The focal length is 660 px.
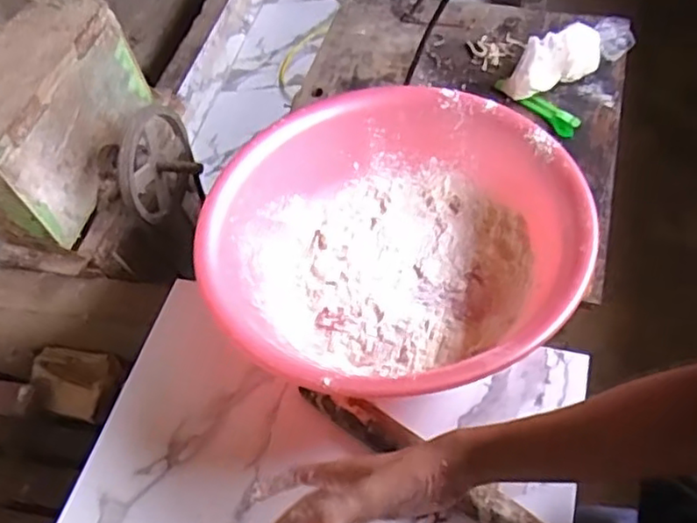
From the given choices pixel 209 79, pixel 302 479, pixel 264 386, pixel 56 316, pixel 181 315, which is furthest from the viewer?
pixel 209 79

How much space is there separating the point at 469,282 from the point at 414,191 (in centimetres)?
16.0

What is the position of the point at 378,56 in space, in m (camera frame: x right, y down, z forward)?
(0.048, -0.322, 1.030)

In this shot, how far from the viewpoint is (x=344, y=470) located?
0.531 metres

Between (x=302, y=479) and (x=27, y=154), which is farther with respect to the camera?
(x=27, y=154)

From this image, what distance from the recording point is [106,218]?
1151 mm

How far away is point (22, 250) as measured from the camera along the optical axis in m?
1.119

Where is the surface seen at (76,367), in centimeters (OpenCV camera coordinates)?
(-46.8, 18.2, 119.8)

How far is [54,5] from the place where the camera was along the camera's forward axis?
3.551ft

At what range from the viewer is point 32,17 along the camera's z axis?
1064mm

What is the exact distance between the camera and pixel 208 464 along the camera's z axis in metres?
0.702

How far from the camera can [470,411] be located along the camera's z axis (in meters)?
0.694

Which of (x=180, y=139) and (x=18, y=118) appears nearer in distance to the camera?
(x=18, y=118)

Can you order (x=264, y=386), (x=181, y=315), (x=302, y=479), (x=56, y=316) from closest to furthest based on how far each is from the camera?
(x=302, y=479) < (x=264, y=386) < (x=181, y=315) < (x=56, y=316)

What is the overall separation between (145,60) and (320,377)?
218.7 centimetres

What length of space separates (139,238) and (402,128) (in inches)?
21.87

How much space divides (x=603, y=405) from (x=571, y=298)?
0.177m

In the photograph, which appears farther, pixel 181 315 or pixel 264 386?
pixel 181 315

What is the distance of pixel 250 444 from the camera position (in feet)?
2.307

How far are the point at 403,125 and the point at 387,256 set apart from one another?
17.5 centimetres

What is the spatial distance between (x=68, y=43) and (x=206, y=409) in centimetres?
63.0

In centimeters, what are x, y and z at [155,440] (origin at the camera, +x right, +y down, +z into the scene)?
(-20.5, 19.1, 73.8)

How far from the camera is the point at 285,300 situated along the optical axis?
30.49 inches
